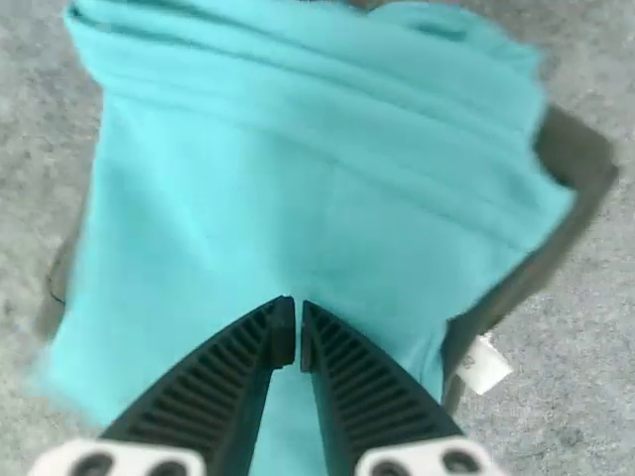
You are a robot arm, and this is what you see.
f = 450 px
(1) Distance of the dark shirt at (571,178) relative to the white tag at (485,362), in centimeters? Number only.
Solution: 6.1
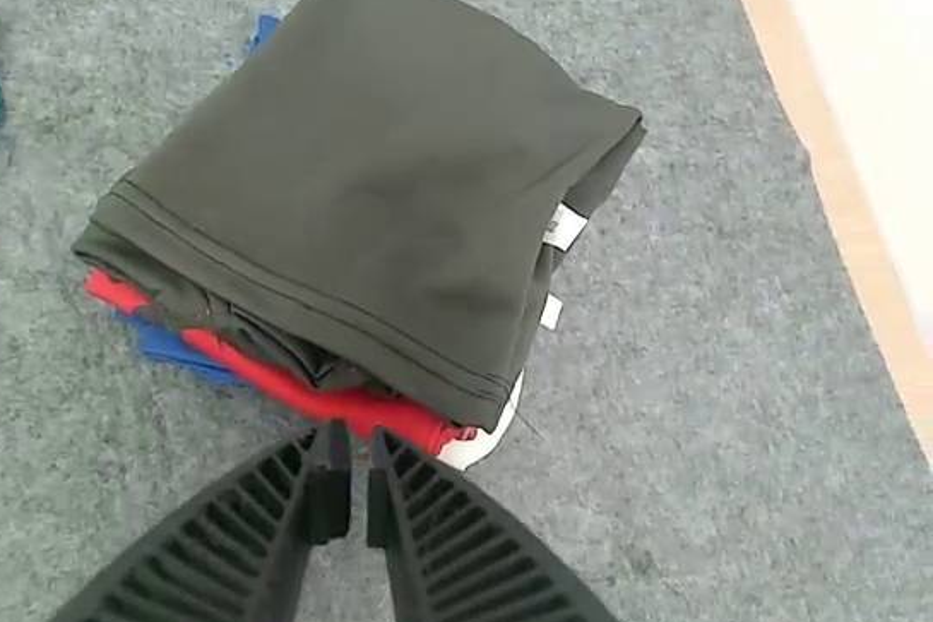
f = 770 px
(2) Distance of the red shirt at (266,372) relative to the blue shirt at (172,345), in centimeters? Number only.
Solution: 4.1
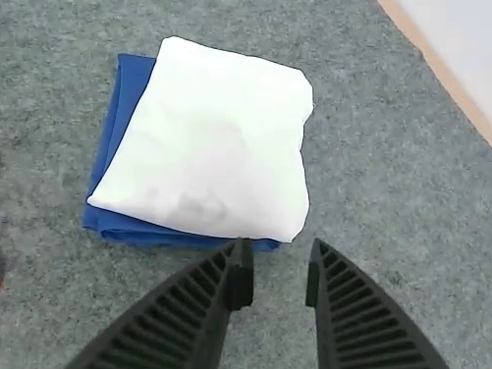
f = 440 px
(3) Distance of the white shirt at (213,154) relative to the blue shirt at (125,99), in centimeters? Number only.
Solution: 7.5
